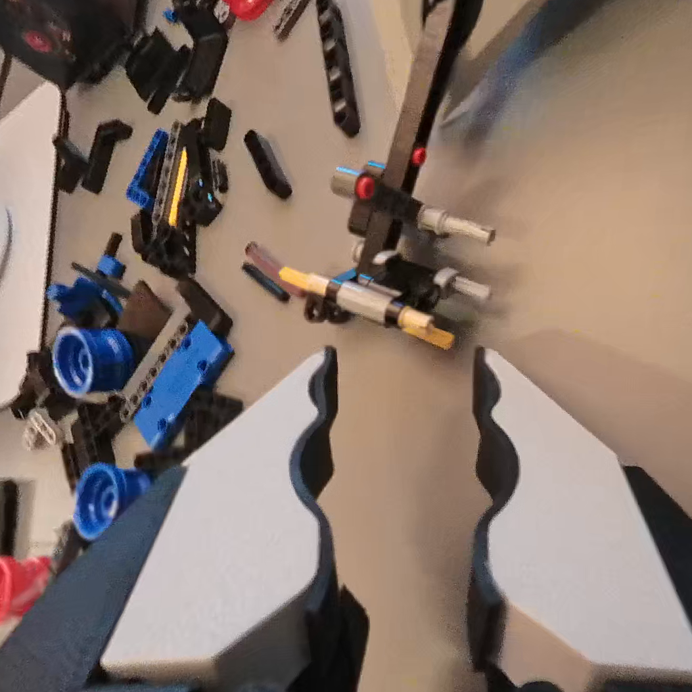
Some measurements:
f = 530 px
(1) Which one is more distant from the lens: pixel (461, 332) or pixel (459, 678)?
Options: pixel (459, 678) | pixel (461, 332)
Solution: pixel (461, 332)
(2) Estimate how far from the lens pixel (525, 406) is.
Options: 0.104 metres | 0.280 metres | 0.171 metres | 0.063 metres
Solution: 0.104 metres
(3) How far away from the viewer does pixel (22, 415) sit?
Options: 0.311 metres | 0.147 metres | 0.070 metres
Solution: 0.311 metres
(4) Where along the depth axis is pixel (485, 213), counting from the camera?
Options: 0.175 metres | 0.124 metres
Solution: 0.175 metres
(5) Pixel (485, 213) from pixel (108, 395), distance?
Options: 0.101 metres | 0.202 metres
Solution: 0.202 metres
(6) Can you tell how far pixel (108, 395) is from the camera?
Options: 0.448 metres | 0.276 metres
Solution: 0.276 metres
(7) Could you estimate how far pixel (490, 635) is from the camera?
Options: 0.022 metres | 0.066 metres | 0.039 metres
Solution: 0.066 metres
